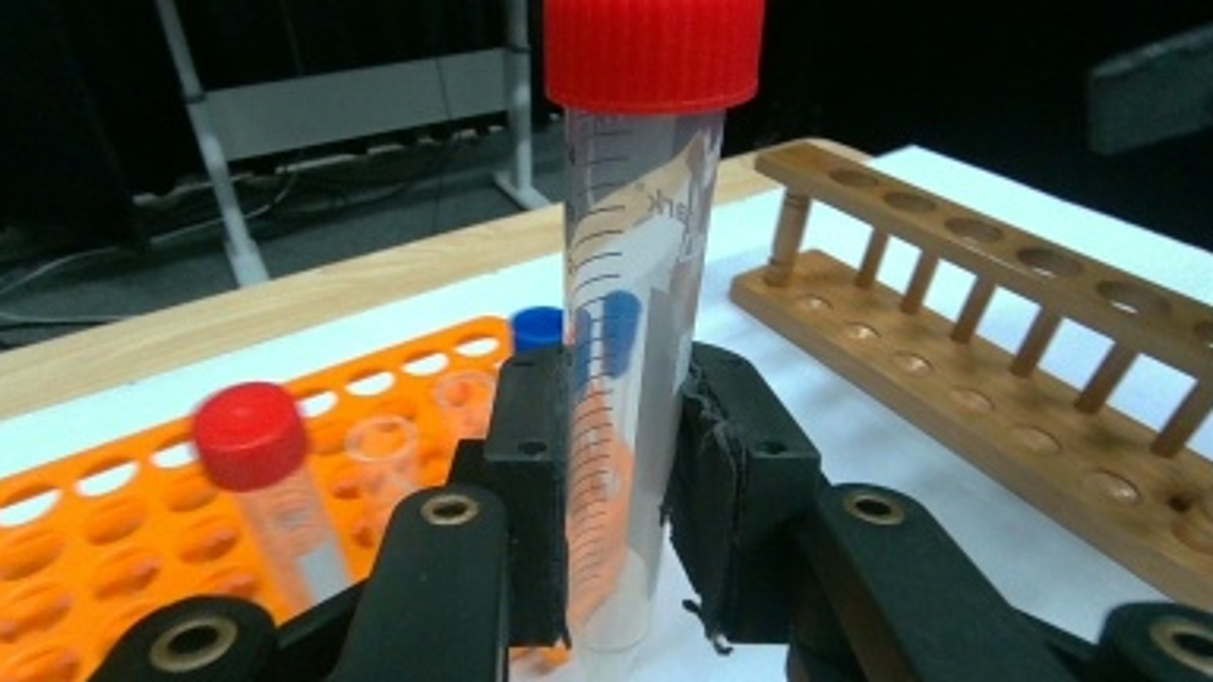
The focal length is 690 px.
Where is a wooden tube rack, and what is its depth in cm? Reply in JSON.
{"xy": [1107, 472], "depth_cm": 26.9}
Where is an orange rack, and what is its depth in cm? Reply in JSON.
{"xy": [33, 560], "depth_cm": 19.9}
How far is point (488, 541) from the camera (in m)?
0.064
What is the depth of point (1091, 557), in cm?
25.5
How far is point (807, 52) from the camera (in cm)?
123.2
